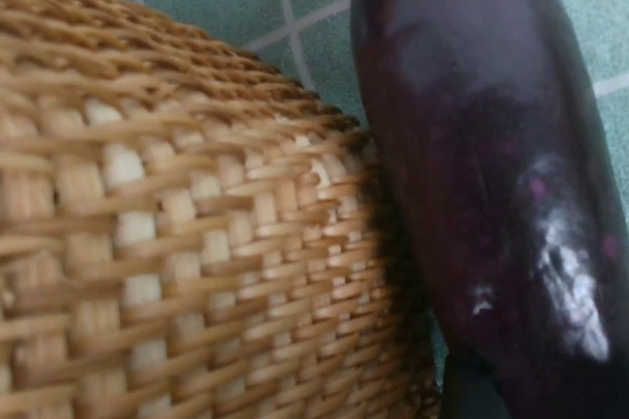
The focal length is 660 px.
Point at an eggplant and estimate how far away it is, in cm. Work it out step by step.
Position in the image: (503, 219)
Endpoints: (415, 254), (619, 194)
Size in pixels = √((619 - 415)² + (254 - 194)²) = 213 px
Real size ≈ 3.5 cm
Depth = focal length × real size / size in pixels = 660 × 3.5 / 213 = 10.8 cm
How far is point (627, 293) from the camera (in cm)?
10.7
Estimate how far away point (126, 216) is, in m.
0.083
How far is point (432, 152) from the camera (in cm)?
10.9
